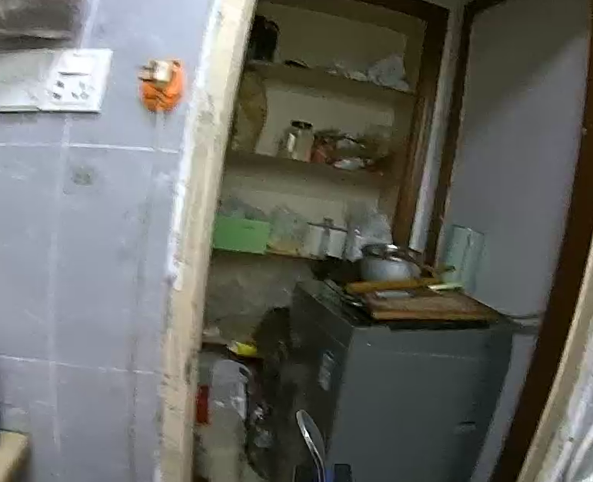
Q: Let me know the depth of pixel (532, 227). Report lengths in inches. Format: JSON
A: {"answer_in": 46.4}
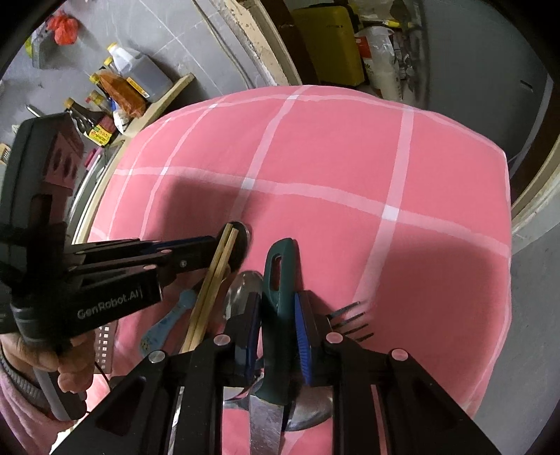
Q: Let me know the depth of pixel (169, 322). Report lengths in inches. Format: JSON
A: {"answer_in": 6.0}
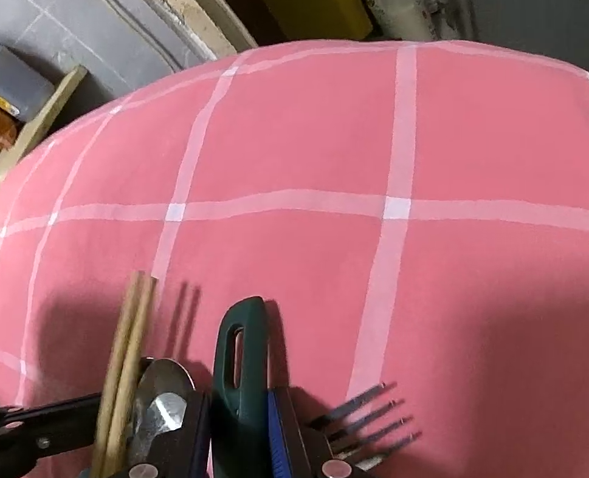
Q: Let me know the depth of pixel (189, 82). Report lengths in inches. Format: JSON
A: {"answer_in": 8.9}
